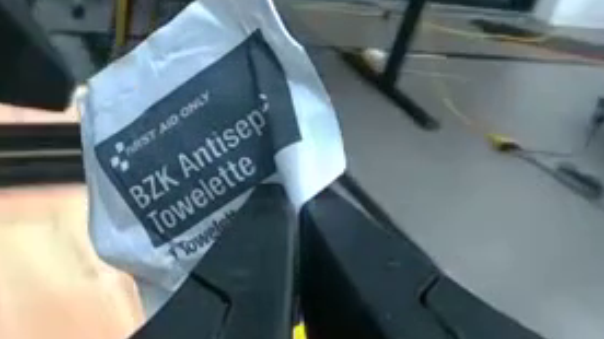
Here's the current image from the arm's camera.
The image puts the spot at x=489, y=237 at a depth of 2.57 metres.
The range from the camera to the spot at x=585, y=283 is 2.50 metres.
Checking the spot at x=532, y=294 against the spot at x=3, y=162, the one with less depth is the spot at x=3, y=162.
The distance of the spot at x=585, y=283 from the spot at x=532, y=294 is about 0.27 metres.
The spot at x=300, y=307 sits 0.09 metres from the camera.
